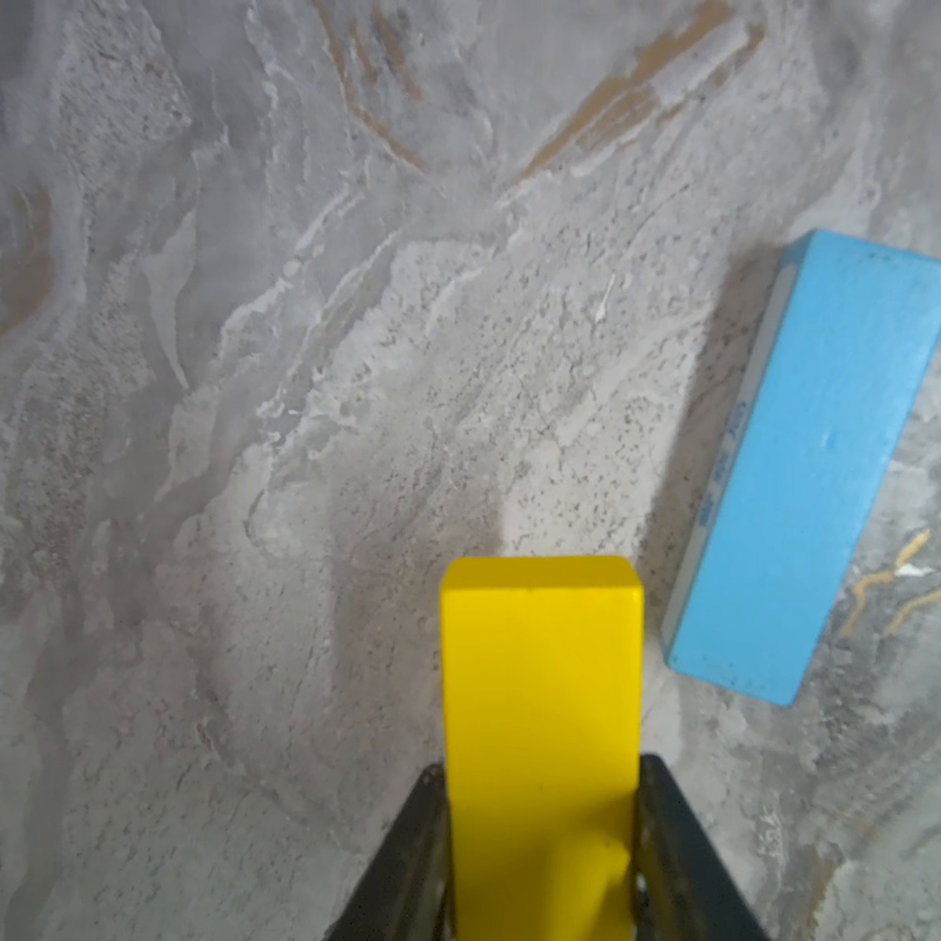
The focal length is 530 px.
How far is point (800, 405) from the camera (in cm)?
10.2
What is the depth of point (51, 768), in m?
0.156
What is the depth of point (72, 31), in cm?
11.6
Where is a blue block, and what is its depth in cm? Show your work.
Position in the image: (861, 302)
Edges: (725, 437), (877, 490)
Span in the image = sqrt((877 - 725)^2 + (490 - 437)^2) = 161 px
Actual span: about 3.0 cm
Depth = focal length * actual span / span in the image = 530 * 3.0 / 161 = 9.9 cm
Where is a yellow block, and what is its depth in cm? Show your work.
Position in the image: (542, 622)
Edges: (446, 749), (638, 749)
Span in the image = 638 - 446 = 192 px
Actual span: about 2.8 cm
Depth = focal length * actual span / span in the image = 530 * 2.8 / 192 = 7.7 cm
